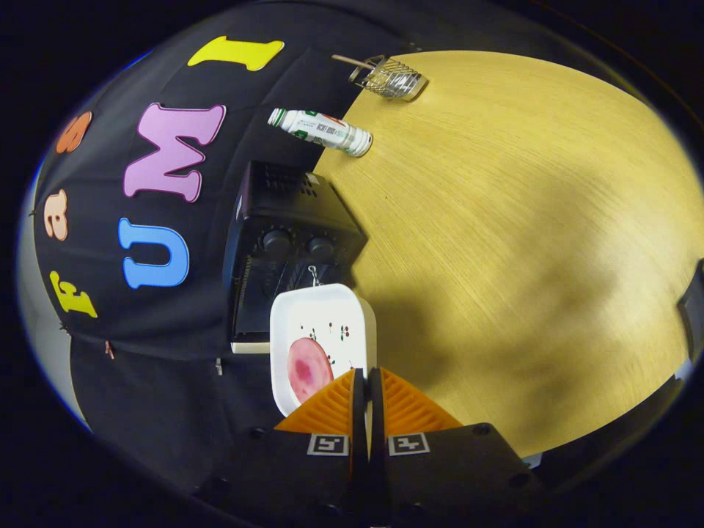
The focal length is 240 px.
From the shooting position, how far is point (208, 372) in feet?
2.52

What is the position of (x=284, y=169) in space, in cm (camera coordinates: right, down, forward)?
(-13.5, -21.3, 42.5)

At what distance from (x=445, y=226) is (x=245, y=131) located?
66.4 cm

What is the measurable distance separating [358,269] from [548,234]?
11.59 inches

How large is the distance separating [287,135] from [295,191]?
43.3cm

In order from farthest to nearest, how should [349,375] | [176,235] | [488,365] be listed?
1. [176,235]
2. [488,365]
3. [349,375]

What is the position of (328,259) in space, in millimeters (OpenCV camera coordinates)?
(-35, -7, 364)

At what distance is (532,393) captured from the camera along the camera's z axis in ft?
0.47

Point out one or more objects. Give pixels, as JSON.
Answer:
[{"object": "food", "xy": [308, 368]}]

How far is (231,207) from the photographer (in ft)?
2.33

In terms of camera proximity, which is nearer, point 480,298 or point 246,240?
point 480,298

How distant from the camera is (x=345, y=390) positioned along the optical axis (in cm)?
11.1

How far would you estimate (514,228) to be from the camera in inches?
7.26

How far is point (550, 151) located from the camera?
14.2 cm

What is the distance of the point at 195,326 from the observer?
0.93 metres

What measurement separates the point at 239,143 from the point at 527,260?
2.507ft

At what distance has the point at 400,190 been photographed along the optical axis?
0.33 metres

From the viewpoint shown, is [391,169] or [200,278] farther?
[200,278]
